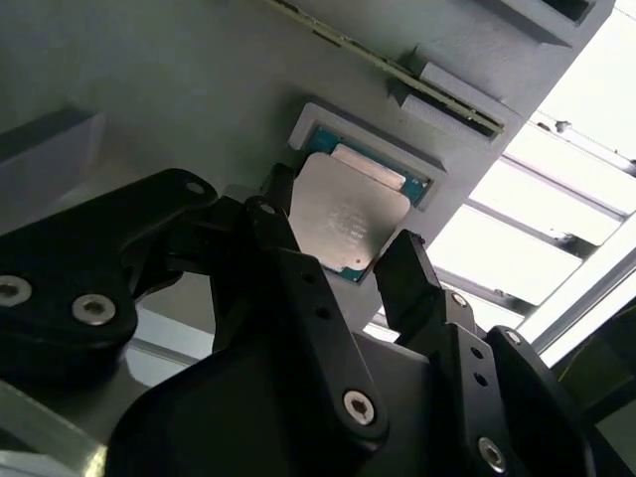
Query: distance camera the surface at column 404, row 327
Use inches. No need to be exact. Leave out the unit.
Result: 5
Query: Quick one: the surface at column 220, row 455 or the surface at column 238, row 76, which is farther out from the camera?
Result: surface at column 238, row 76
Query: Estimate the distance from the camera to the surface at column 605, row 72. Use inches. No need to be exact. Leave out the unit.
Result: 5
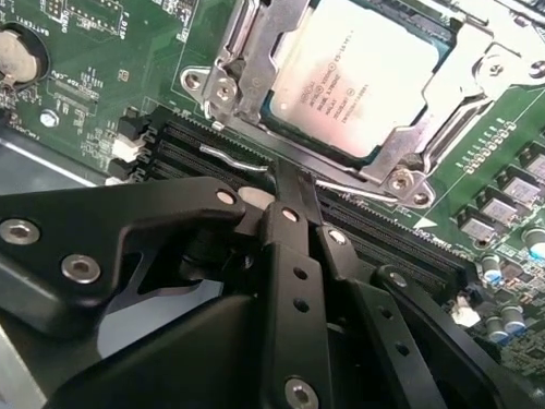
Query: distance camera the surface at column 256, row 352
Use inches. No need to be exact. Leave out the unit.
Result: 3
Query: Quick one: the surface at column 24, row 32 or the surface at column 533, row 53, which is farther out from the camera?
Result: surface at column 24, row 32
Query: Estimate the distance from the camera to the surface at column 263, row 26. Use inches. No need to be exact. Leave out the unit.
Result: 5
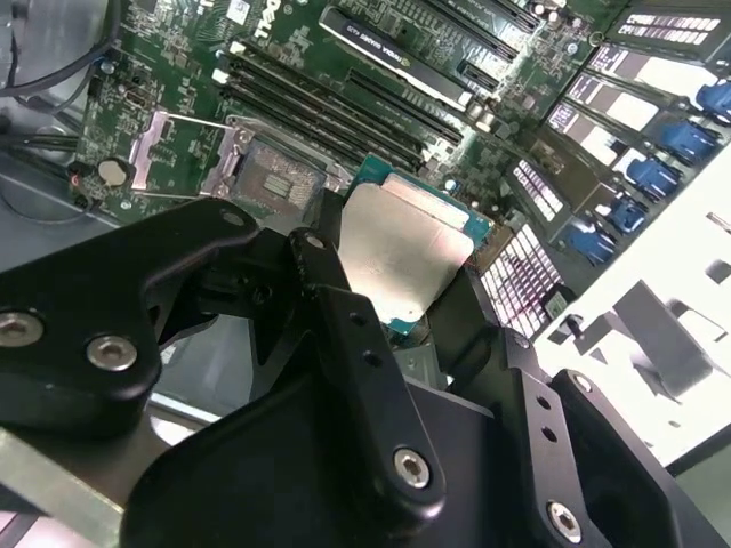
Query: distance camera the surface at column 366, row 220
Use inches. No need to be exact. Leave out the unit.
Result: 5
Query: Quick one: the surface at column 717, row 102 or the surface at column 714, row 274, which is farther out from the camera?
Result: surface at column 714, row 274
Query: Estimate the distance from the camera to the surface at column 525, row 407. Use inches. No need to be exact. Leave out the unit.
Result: 3
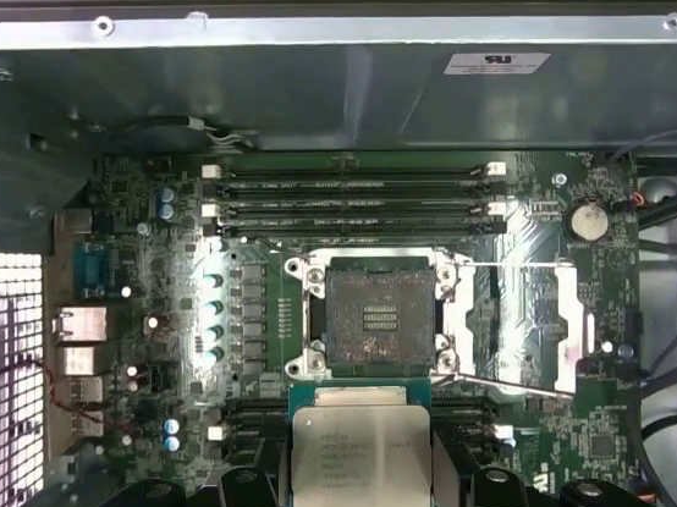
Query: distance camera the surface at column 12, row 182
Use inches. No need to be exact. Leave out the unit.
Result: 7
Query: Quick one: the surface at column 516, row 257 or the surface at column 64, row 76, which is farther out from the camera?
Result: surface at column 516, row 257
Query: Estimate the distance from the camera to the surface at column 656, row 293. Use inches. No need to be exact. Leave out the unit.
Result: 11
